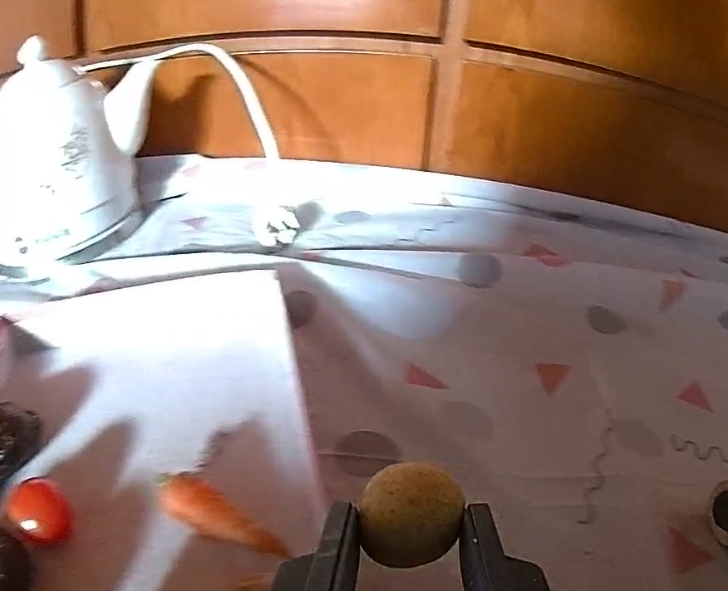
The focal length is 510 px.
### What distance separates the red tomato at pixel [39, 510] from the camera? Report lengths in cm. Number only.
16.3

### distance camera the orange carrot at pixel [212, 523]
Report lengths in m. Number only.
0.173

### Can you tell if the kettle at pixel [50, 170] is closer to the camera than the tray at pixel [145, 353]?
no

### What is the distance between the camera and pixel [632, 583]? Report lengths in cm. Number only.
17.0

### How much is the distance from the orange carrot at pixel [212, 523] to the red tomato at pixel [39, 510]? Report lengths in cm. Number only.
7.6

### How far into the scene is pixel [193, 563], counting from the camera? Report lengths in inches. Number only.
6.8

